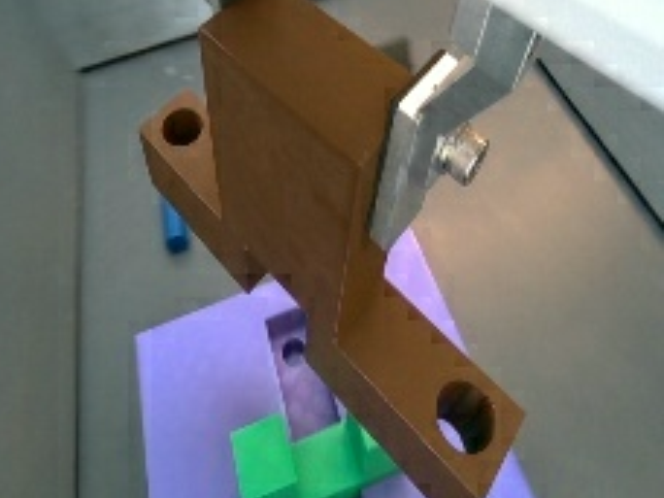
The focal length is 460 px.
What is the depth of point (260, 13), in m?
0.15
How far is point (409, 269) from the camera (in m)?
0.36
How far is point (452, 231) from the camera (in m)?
0.43
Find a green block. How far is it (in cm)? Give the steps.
Location: (263, 461)
Endpoints: (240, 480), (291, 468)
Apparent size = sqrt((291 - 240)**2 + (480 - 468)**2) = 52 px
Real size ~ 2.8 cm
Depth = focal length * real size / apparent size = 460 * 2.8 / 52 = 24.8 cm
